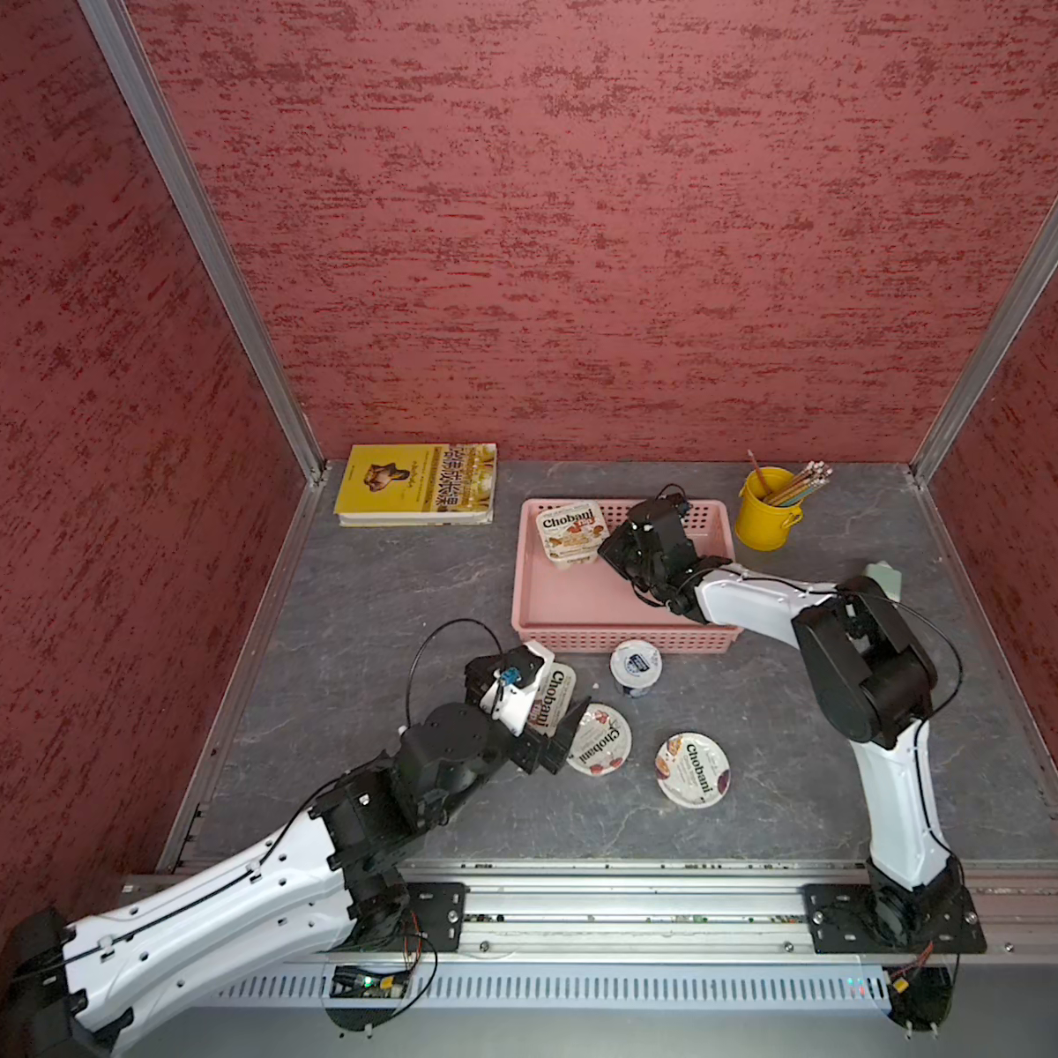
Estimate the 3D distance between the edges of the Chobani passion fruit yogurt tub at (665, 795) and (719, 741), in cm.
9.8
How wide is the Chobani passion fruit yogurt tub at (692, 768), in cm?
9.3
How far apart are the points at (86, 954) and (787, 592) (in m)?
0.63
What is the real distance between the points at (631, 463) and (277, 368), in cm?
65.0
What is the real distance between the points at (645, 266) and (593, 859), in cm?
82.6
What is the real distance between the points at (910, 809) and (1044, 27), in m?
0.88
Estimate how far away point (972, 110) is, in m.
0.80
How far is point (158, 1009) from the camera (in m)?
0.50
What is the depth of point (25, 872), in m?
0.64
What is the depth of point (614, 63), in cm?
74.9
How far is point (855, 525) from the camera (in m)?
1.15
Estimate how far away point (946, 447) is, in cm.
120.2
